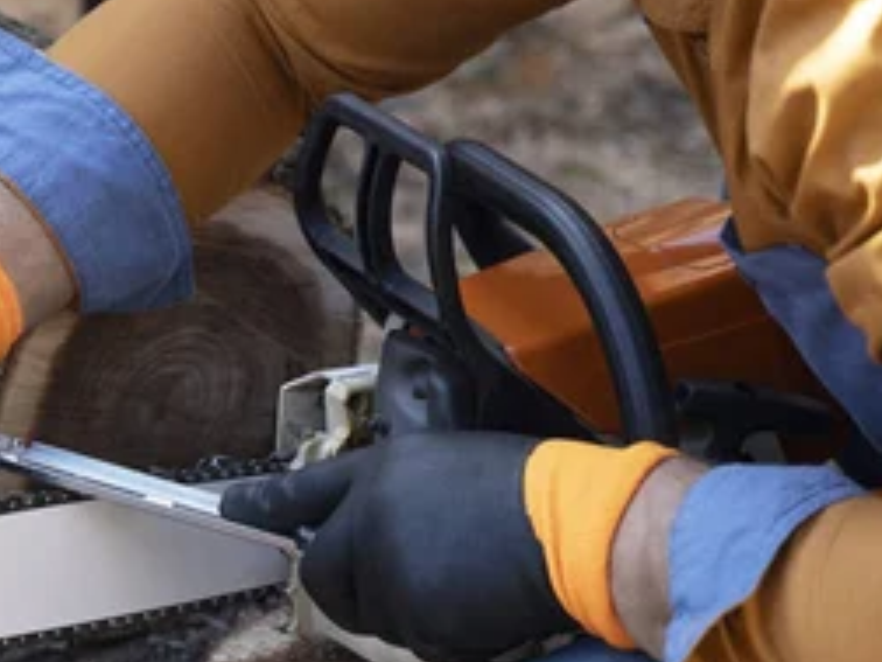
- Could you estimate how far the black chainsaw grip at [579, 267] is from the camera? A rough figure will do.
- Around 1.7 meters.
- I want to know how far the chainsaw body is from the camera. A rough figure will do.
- Around 1.8 meters.
